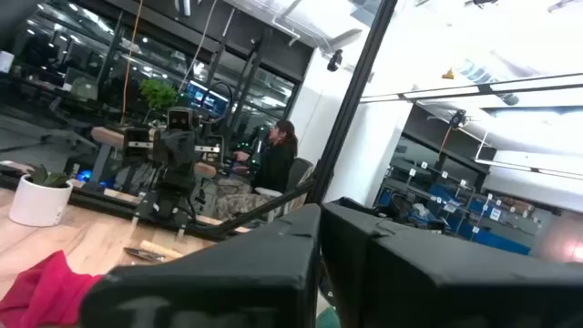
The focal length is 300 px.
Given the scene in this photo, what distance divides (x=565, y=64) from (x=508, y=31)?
668 mm

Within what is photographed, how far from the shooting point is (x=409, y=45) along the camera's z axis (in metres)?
3.639

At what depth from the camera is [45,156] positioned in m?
3.239

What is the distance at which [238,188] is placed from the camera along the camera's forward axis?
87.55 inches

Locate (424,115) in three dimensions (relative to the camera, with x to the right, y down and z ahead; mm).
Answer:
(2319, -915, 5188)

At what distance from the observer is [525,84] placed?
242.6cm

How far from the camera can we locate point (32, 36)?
12.158 feet

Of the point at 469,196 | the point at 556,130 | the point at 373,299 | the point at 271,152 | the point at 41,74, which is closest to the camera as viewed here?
the point at 373,299

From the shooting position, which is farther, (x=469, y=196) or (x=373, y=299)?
(x=469, y=196)

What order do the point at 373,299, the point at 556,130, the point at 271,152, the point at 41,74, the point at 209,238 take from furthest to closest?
the point at 556,130
the point at 41,74
the point at 271,152
the point at 209,238
the point at 373,299

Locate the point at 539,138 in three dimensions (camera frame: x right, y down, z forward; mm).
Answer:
(3754, -430, 4452)

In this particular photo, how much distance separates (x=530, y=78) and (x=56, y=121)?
17.403 ft

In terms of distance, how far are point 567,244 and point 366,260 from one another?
582.1 centimetres

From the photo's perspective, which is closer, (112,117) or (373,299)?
(373,299)

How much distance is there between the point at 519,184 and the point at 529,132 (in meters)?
0.895

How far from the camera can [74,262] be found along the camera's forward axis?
46.6 cm

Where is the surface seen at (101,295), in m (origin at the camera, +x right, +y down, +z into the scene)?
(-0.025, 0.017, 0.039)

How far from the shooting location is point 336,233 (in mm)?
81

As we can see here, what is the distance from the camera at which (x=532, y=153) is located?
476.1 cm

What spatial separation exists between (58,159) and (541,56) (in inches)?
205.46

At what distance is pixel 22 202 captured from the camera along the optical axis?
0.513 m

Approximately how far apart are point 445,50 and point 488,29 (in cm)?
60.2
